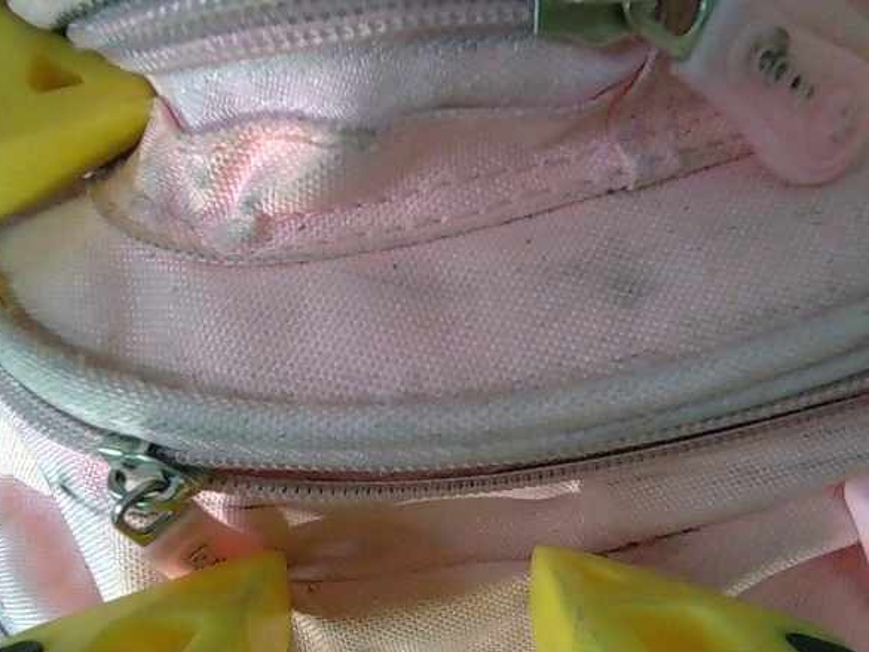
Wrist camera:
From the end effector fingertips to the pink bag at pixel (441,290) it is 49 mm.
